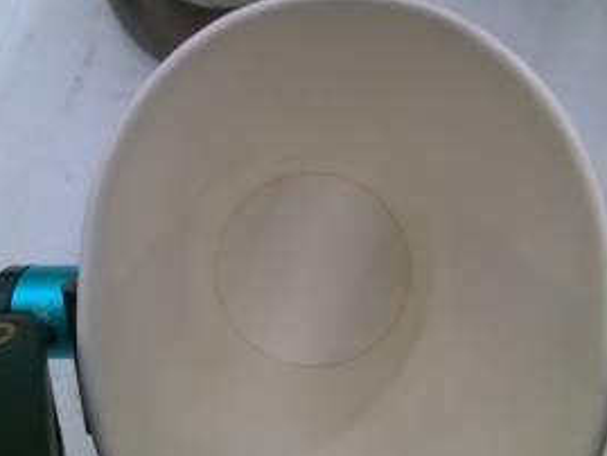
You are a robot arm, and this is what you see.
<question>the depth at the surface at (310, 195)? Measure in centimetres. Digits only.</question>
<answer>11.0</answer>
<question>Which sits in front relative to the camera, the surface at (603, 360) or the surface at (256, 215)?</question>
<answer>surface at (603, 360)</answer>
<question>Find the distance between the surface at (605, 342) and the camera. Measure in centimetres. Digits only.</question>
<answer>7.4</answer>
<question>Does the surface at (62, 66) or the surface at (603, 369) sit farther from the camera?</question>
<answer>surface at (62, 66)</answer>
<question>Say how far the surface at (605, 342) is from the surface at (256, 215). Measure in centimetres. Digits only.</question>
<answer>6.7</answer>
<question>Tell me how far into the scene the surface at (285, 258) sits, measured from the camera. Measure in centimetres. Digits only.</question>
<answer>11.1</answer>
